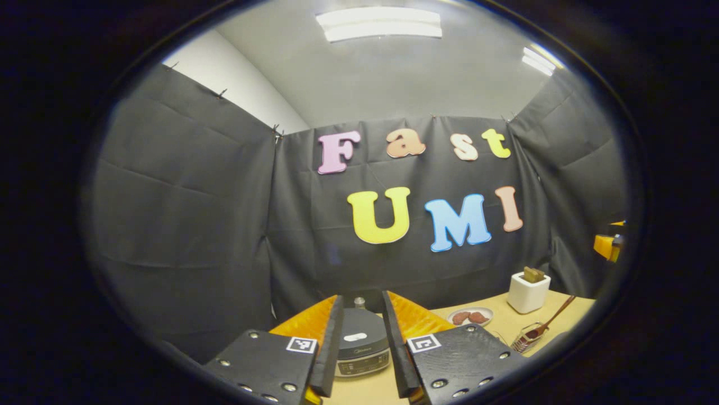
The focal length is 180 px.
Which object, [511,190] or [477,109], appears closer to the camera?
[511,190]

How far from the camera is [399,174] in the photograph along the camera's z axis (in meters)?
1.110

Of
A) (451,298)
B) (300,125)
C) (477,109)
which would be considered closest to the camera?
(451,298)

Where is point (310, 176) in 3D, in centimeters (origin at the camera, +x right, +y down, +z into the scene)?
(-33.4, -21.7, 121.9)

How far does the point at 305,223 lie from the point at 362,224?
36.7 centimetres

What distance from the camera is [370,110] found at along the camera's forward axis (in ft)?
10.158

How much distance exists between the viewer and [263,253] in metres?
1.003

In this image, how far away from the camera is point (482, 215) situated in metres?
0.920

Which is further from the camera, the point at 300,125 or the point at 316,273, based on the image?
the point at 300,125

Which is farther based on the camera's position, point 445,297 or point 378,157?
point 378,157

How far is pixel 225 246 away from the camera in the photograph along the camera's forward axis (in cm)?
75.3

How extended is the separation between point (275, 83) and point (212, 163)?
2.866m

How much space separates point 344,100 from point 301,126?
114.6 cm

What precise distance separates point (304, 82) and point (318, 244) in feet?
10.377

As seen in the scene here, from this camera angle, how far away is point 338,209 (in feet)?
3.580

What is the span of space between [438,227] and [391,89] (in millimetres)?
2868

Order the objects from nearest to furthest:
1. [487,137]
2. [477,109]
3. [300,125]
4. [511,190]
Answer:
[511,190], [487,137], [477,109], [300,125]

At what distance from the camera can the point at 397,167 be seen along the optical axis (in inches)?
44.51

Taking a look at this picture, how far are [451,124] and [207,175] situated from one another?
1.794 m

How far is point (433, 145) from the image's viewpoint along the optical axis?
115.9 centimetres

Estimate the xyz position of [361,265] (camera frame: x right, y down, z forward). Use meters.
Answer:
(0.018, 0.395, 0.948)

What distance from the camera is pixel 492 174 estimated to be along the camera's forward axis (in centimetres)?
99.4

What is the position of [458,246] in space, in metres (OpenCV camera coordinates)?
(0.580, 0.283, 0.893)
